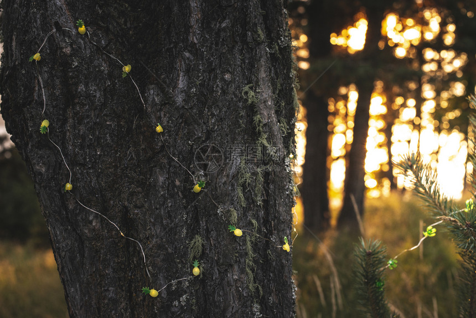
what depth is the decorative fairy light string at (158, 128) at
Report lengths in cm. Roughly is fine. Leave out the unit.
52
